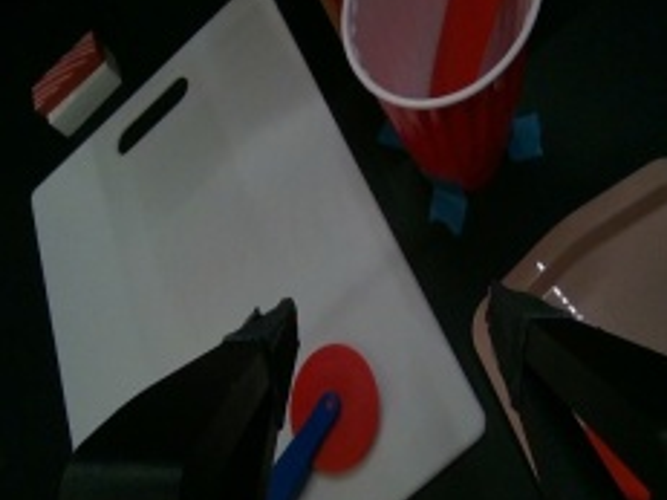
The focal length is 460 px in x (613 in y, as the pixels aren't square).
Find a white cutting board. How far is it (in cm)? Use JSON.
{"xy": [232, 209], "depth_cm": 35.7}
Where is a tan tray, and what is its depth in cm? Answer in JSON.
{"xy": [651, 267], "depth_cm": 25.4}
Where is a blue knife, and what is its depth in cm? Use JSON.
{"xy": [293, 481], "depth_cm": 26.7}
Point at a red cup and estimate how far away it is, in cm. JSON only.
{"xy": [437, 21], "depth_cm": 28.0}
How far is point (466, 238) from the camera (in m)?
0.295
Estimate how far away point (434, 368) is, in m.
0.274
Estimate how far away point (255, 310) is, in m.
0.317
